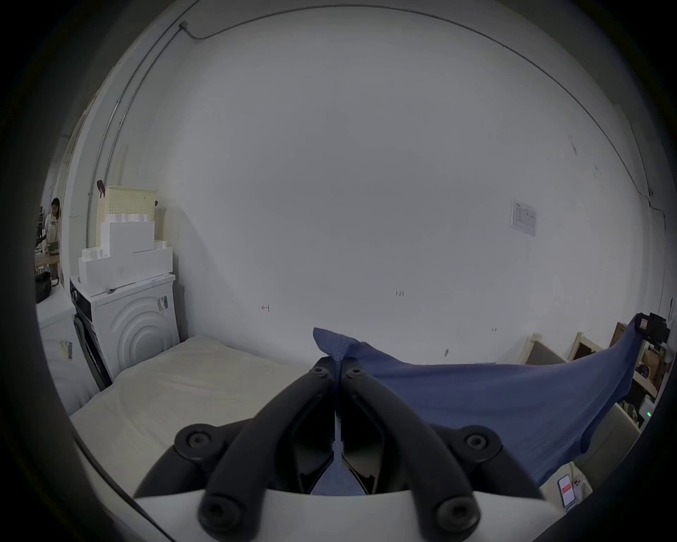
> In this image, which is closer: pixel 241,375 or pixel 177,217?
pixel 241,375
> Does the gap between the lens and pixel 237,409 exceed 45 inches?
no
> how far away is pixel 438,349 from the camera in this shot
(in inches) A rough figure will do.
36
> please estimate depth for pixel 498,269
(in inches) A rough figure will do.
32
